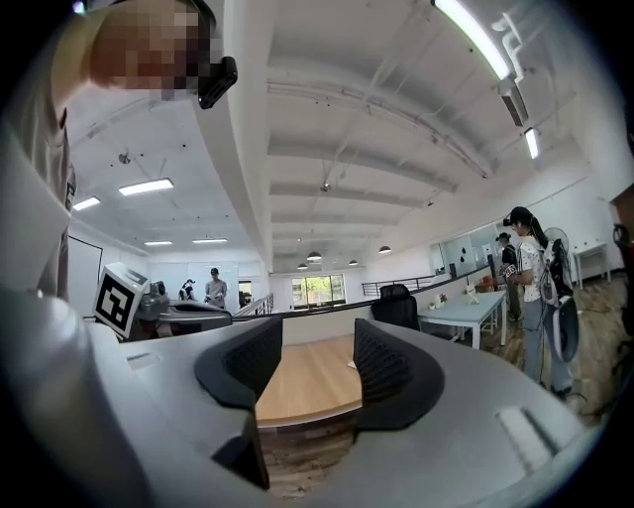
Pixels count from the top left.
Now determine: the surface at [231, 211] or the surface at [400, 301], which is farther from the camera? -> The surface at [231, 211].
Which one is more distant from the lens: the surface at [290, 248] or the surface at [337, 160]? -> The surface at [290, 248].
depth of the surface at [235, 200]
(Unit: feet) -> Around 4.8 feet.
